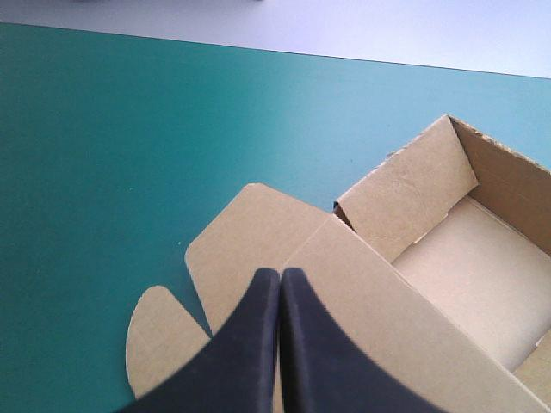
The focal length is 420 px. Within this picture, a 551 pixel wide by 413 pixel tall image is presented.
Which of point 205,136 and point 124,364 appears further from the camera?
point 205,136

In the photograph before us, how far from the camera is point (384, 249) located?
49.7cm

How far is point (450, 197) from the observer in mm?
518

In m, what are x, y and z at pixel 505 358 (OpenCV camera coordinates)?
(0.238, 0.178, 0.443)

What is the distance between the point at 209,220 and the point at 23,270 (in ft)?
0.771

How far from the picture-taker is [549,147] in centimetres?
58.9

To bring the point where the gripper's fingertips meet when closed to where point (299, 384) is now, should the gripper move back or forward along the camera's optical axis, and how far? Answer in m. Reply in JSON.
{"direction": "back", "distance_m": 0.054}

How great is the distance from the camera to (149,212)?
22.48 inches

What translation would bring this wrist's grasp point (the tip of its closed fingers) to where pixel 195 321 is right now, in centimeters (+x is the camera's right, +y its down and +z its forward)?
(-8.7, 11.5, 34.3)

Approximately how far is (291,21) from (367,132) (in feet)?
0.958

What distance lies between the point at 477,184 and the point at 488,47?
1.036ft

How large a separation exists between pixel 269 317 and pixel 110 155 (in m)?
0.596

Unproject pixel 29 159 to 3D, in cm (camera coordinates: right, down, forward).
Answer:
(-36.3, -4.0, 63.6)

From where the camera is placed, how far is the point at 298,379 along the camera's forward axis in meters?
0.070

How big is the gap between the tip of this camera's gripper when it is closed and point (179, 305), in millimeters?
386

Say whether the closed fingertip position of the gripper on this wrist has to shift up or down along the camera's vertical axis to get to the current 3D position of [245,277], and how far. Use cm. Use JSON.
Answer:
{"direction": "down", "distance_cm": 5.3}

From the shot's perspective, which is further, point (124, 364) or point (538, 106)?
point (538, 106)

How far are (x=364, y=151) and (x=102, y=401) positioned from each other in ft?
1.442

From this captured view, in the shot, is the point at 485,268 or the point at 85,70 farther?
the point at 85,70

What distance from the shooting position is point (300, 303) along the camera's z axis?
9.6 cm

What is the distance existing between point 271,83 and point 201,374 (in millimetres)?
660

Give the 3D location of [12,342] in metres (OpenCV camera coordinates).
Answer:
(-0.294, 0.176, 0.481)

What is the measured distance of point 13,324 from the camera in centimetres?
49.4

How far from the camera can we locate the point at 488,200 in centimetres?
52.5

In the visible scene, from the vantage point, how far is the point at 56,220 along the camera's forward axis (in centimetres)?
57.2
